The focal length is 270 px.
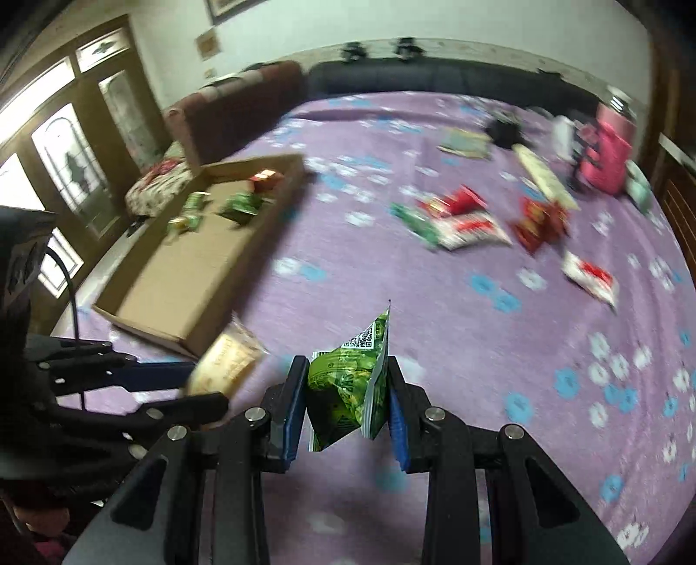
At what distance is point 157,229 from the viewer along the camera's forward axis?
0.319m

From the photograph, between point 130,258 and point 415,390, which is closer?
point 415,390

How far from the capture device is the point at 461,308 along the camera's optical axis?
0.196 meters

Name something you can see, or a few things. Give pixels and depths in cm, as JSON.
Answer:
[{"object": "sofa", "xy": [435, 78], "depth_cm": 95.9}]

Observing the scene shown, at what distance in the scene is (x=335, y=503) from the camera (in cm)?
12.6

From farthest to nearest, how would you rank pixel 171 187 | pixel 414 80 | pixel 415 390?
1. pixel 171 187
2. pixel 414 80
3. pixel 415 390

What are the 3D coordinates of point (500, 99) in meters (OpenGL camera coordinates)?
(0.751, 0.939, -0.875)

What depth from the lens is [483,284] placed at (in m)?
0.205

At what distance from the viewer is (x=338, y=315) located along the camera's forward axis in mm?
211

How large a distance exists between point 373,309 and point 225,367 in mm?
118

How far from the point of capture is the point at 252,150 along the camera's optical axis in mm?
474

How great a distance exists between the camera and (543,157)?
1.077 feet

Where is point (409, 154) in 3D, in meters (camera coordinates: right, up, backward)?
(0.098, 0.210, -0.358)

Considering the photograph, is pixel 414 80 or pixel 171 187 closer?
pixel 414 80

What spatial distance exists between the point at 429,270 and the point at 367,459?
158 millimetres

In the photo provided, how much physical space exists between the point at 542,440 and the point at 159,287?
39.3 cm

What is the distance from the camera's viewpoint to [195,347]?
0.628 ft

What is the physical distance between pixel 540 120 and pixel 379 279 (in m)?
0.468
